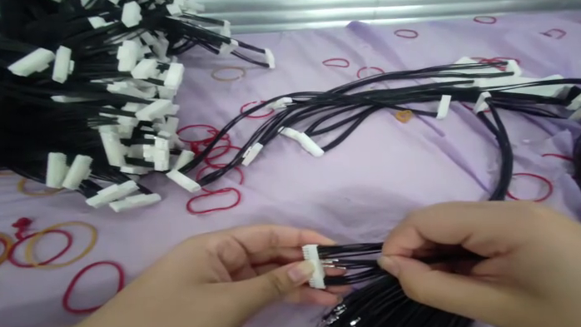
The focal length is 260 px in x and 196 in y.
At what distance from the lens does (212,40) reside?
0.32m

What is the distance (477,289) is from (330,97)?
269mm

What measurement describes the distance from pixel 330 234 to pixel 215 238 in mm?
82

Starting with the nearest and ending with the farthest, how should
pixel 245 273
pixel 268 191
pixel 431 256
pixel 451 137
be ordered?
1. pixel 431 256
2. pixel 245 273
3. pixel 268 191
4. pixel 451 137

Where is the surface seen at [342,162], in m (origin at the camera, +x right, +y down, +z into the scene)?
(0.046, -0.001, 0.230)

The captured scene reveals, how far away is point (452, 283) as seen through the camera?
0.09 metres

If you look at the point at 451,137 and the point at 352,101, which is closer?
the point at 451,137

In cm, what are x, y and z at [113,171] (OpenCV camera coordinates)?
(-13.8, 1.0, 21.7)

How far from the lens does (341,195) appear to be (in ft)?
0.66

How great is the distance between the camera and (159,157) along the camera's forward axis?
21.4 cm

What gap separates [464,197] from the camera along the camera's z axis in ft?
0.64

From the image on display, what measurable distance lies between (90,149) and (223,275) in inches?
7.03

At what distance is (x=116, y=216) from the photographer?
0.657ft

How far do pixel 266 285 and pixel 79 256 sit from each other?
14.5cm

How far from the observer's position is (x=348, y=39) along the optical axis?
0.43 metres

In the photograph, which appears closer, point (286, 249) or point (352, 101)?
point (286, 249)

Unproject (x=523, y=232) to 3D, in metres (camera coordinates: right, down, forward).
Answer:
(0.080, 0.031, 0.081)

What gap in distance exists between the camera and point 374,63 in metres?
0.36

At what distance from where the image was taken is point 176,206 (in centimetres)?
20.4

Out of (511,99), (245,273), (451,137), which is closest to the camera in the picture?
(245,273)

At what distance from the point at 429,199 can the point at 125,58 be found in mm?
270

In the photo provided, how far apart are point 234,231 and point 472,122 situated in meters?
0.27

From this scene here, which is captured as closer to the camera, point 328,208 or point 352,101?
point 328,208
